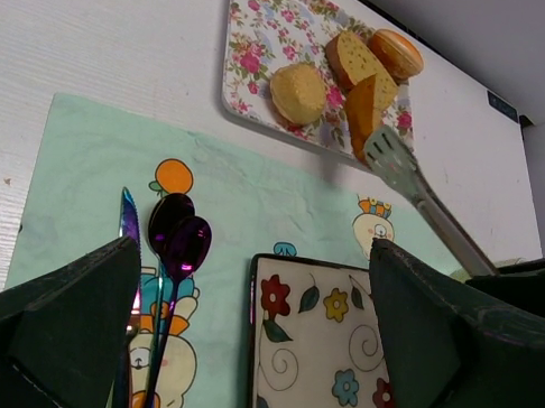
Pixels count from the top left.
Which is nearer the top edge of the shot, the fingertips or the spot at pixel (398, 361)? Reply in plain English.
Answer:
The fingertips are nearer the top of the shot than the spot at pixel (398, 361).
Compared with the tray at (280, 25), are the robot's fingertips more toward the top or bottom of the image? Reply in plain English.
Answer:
The robot's fingertips are closer to the bottom edge than the tray at (280, 25).
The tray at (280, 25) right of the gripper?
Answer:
Yes
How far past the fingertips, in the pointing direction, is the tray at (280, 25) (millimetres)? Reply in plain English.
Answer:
The tray at (280, 25): 409 mm.
